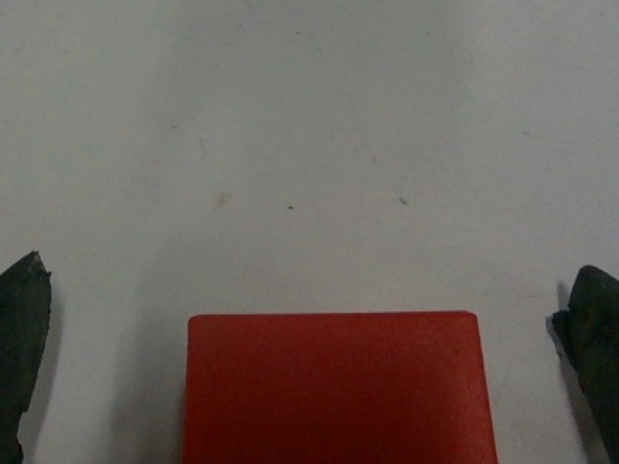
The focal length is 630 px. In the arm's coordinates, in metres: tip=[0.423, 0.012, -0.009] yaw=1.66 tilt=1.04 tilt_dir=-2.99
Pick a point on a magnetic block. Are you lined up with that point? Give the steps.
Magnetic block: at (337, 410)
Spot straight below the gripper: (310, 298)
Gap right in the image ≈ 0.004 m
Gap up in the image ≈ -0.021 m
Image right, in the arm's axes = (cos(yaw), sin(yaw)) = (cos(1.66), sin(1.66)) = (-0.089, 0.996)
Image up, in the arm's axes = (-sin(yaw), cos(yaw)) = (-0.996, -0.089)
Move = gap right · image right + gap up · image up = 0.004 · (-0.089, 0.996) + (-0.021) · (-0.996, -0.089) = (0.021, 0.006) m
Goal = tip + move = (0.423, 0.012) + (0.021, 0.006) = (0.444, 0.018) m
Length of the move = √(0.021² + 0.006²) = 0.022 m
Lined up (within 0.02 m)? 0.022 ≥ 0.02, so no
